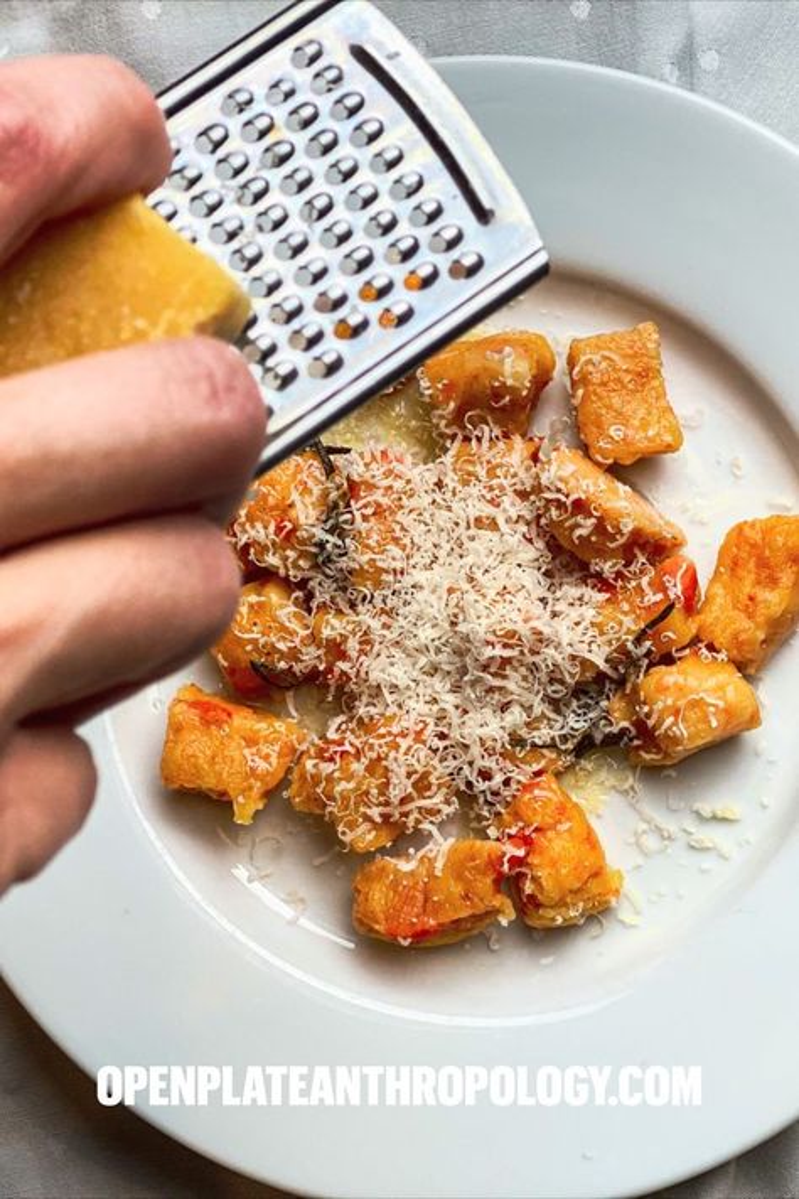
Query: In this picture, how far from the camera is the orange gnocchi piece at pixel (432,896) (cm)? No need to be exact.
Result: approximately 44 cm
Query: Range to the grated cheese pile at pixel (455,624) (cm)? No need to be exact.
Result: approximately 45 cm
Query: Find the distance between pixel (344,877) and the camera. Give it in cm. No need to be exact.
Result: approximately 46 cm
